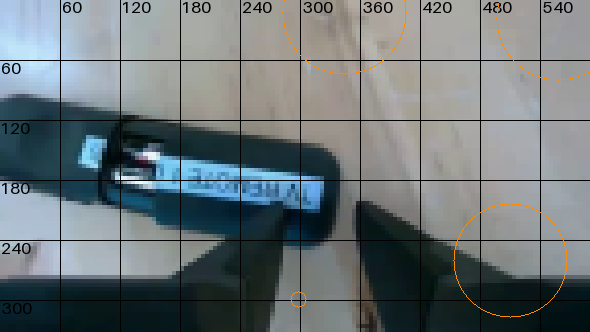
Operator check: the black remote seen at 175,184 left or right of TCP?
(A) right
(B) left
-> (B)
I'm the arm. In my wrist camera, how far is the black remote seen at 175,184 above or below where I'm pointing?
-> Up: 0.4 inches
